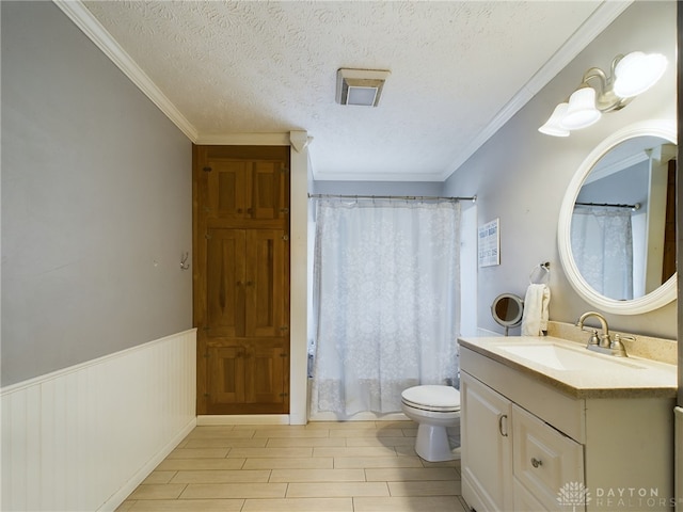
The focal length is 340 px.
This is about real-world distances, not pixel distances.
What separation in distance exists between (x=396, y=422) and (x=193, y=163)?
2696 mm

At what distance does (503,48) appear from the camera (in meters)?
1.71

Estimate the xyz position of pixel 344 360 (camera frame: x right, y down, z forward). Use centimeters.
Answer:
(2, 87, 282)

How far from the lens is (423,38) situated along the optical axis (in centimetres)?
164

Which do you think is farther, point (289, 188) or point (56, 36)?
point (289, 188)

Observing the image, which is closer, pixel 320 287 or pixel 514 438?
pixel 514 438

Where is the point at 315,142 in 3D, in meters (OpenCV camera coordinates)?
(-0.23, -1.00, 2.96)

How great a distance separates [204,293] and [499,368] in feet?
7.33

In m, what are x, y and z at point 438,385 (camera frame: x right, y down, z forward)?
(0.75, 1.01, 2.62)

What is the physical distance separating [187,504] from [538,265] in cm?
230

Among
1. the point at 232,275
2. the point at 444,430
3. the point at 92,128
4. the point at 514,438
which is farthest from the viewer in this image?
the point at 232,275

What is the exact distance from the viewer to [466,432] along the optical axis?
5.54 ft

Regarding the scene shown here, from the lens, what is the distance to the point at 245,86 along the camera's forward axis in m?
2.09

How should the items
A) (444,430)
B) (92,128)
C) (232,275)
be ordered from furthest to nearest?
(232,275)
(444,430)
(92,128)

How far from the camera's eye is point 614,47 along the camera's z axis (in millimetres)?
1450

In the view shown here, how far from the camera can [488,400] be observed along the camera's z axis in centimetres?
147

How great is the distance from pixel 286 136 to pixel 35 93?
170 cm

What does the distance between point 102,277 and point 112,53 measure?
44.2 inches

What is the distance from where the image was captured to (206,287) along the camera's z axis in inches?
108

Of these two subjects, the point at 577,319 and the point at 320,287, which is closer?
the point at 577,319

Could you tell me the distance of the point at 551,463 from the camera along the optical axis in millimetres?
1056

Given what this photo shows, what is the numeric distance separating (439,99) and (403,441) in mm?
2378

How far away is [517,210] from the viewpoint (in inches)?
85.9
